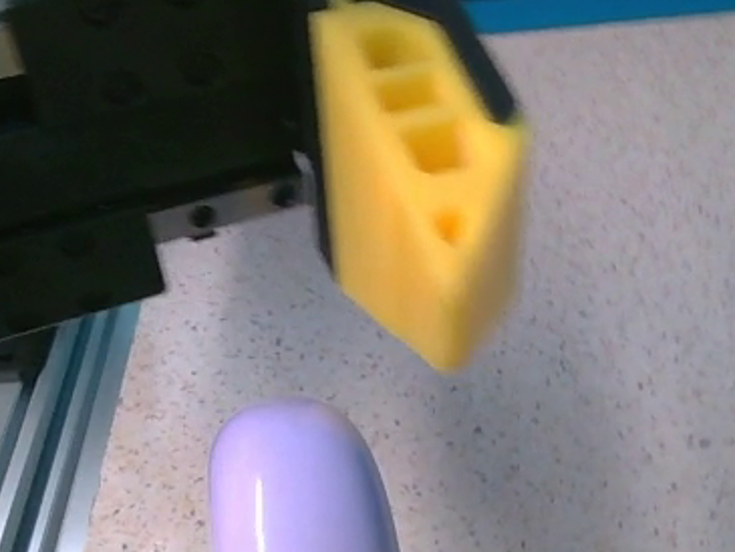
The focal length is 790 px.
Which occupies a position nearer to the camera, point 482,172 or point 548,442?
point 482,172

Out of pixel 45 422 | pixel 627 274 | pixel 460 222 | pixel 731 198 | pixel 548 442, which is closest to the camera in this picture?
pixel 460 222

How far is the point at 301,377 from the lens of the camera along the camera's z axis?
0.42 metres

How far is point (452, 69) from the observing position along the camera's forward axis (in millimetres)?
133

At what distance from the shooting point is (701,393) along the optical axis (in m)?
0.40

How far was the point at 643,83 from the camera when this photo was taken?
592 mm

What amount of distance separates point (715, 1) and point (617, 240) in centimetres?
31.8

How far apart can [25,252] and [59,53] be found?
4.2 cm

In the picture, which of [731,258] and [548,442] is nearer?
[548,442]

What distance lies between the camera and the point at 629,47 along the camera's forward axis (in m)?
0.63

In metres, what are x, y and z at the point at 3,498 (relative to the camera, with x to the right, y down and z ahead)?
(-0.185, 0.113, 0.380)

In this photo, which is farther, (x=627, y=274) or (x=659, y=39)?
(x=659, y=39)

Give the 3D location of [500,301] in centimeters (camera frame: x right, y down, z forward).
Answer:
(2.0, 0.4, 12.3)

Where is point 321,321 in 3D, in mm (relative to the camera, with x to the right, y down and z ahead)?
(-27, 26, 451)

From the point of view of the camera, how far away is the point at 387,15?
14.1cm

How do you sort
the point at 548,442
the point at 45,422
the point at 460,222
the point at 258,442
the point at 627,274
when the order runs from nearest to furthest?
the point at 258,442 → the point at 460,222 → the point at 548,442 → the point at 45,422 → the point at 627,274

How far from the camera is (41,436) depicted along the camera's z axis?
16.15 inches

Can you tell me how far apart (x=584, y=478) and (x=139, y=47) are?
0.966ft

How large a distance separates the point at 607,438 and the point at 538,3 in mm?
453

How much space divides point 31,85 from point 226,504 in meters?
0.10

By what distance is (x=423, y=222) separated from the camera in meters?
0.11

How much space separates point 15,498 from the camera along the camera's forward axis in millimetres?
379

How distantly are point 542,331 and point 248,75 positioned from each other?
30.4 cm
